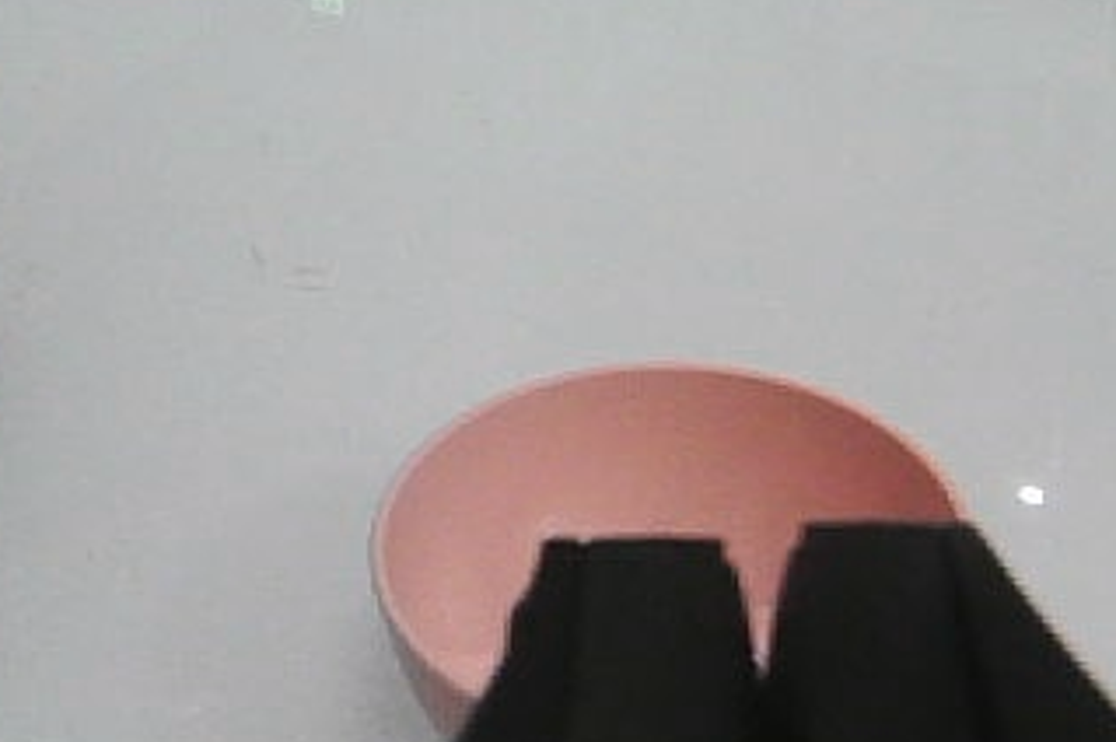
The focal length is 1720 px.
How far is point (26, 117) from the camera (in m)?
0.697
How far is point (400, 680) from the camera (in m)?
0.426
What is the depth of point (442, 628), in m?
0.420
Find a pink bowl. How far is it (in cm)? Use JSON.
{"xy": [634, 449], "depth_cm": 44.7}
